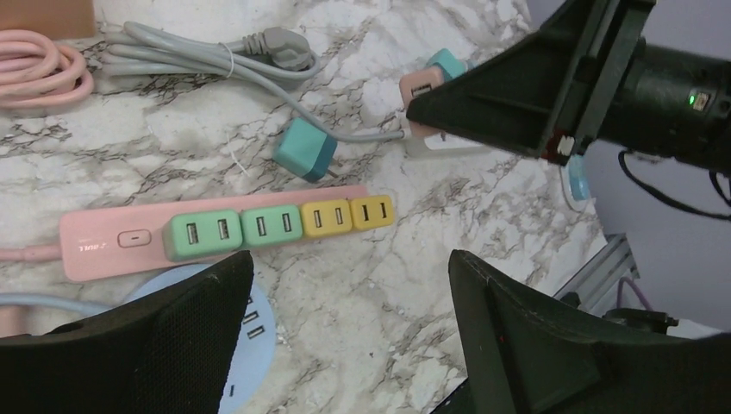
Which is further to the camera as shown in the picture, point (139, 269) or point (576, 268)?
point (576, 268)

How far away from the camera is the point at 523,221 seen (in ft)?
1.75

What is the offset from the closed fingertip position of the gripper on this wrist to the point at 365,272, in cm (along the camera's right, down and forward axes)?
(0.4, 4.1, 22.2)

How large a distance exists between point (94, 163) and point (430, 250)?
319mm

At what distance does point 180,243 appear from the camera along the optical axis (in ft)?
0.70

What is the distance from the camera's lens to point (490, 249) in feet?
1.58

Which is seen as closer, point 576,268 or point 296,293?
point 296,293

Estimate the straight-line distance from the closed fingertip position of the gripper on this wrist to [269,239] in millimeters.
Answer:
113

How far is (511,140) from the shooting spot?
0.21 m

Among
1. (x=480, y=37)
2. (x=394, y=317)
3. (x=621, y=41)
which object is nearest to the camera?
(x=621, y=41)

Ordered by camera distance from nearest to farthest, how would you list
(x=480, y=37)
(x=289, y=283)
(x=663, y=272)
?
(x=289, y=283)
(x=480, y=37)
(x=663, y=272)

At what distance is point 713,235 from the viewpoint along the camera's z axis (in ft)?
1.92

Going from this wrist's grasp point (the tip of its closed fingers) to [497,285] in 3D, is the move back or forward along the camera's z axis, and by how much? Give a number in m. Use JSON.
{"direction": "back", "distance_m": 0.046}

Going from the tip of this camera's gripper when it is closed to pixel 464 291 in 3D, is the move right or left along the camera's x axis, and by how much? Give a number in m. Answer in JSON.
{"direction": "right", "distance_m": 0.040}

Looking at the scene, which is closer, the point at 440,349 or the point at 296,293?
the point at 296,293

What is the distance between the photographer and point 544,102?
0.20 metres

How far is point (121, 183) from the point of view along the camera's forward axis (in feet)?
0.88

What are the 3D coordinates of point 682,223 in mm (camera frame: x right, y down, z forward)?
(518, 20, 611)

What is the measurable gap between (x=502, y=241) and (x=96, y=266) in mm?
440

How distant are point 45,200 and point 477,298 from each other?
279 millimetres

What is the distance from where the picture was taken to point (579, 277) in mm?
595

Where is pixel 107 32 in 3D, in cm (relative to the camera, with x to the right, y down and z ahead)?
(-19.6, -13.4, 27.6)

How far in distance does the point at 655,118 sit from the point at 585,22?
0.06 metres

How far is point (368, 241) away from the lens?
0.38m

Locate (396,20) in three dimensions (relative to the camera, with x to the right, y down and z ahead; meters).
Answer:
(0.033, -0.231, 0.449)

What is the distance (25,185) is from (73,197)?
2.5 centimetres

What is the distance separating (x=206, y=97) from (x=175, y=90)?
0.077ft
